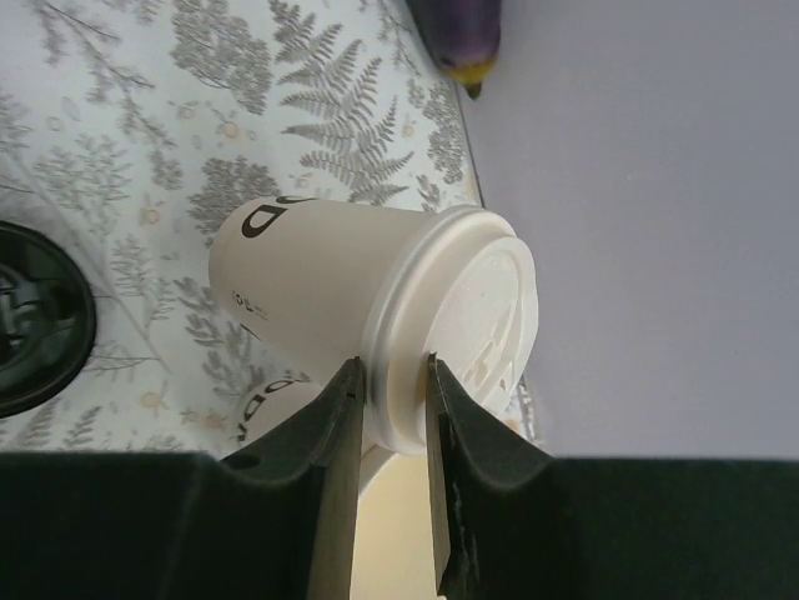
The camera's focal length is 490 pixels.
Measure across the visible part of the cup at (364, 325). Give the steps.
Actual size ≈ 12.1 cm
Edges: (237, 319), (535, 335)
Size in the image = √((535 − 237)² + (335 − 319)²) = 298 px
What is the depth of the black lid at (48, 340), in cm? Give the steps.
Actual size ≈ 7.7 cm
Edges: (48, 239), (48, 399)
Size in the image = 399 − 239 = 160 px
Depth = focal length × actual size ÷ size in the image = 490 × 7.7 ÷ 160 = 23.6 cm
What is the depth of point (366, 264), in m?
0.149
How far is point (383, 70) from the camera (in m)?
0.367
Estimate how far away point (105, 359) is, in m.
0.273
